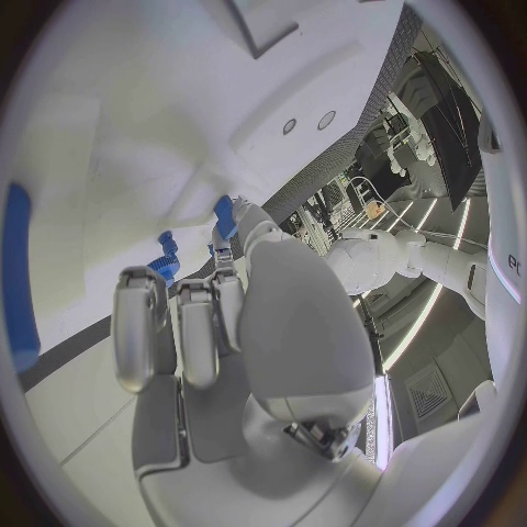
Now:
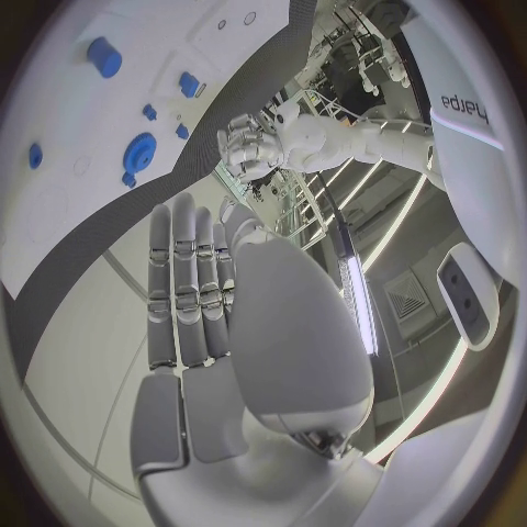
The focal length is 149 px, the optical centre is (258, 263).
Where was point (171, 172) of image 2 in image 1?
[198, 271]
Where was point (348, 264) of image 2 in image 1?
[374, 382]
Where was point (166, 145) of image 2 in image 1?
[193, 257]
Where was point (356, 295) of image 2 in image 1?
[378, 418]
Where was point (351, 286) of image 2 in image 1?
[375, 407]
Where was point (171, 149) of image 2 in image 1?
[200, 258]
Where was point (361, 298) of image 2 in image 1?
[384, 421]
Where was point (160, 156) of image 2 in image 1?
[186, 266]
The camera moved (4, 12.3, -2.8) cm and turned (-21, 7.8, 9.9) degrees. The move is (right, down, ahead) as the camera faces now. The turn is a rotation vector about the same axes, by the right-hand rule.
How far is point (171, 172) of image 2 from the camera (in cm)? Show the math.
Match in image 1: (198, 271)
Lens distortion: too large to triangulate
Depth ~ 34.4 cm
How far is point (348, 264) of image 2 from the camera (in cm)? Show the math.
Match in image 1: (374, 382)
Lens distortion: too large to triangulate
Depth ~ 63.6 cm
